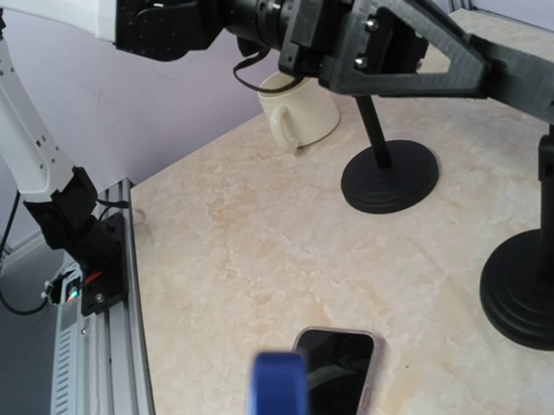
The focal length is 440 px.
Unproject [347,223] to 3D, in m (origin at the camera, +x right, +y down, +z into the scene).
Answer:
(0.081, 0.017, 0.478)

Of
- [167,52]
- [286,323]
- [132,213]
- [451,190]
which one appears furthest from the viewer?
[132,213]

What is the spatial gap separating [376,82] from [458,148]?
12.34 inches

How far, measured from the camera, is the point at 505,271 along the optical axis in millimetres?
340

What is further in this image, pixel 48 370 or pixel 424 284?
pixel 48 370

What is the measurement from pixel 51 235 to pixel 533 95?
0.533 metres

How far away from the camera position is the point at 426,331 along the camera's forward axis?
0.348m

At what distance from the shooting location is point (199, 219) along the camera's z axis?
1.971 ft

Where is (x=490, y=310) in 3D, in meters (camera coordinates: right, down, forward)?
(0.175, 0.083, 0.329)

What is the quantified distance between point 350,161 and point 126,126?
424mm

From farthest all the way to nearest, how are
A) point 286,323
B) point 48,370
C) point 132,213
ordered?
point 132,213 → point 48,370 → point 286,323

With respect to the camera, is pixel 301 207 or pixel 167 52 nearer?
pixel 167 52

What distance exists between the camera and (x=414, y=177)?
0.466 m

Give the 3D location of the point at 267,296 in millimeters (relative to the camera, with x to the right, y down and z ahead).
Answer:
(-6, 91, 448)

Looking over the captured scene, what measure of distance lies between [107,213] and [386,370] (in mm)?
551

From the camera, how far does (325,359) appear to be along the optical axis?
357 mm

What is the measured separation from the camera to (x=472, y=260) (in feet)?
1.237

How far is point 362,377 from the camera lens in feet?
1.086

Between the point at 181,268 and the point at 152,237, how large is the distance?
0.101 m

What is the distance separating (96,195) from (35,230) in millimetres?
314

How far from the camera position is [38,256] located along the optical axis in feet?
2.358

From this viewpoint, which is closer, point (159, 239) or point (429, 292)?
point (429, 292)

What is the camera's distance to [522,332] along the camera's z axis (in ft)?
0.989
